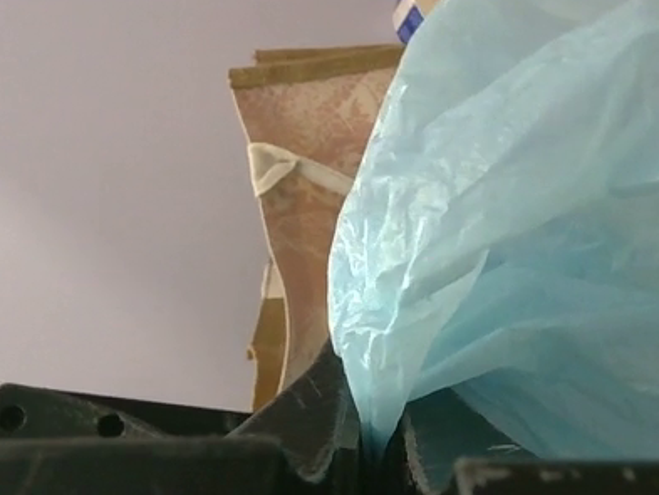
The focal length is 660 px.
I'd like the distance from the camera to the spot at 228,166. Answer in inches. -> 31.2 inches
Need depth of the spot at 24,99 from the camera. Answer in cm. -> 77.5 centimeters
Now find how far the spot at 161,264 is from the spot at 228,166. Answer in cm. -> 13.7 centimeters
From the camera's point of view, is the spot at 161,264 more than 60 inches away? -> nope
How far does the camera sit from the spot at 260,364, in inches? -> 20.1 inches
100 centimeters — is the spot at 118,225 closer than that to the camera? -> yep
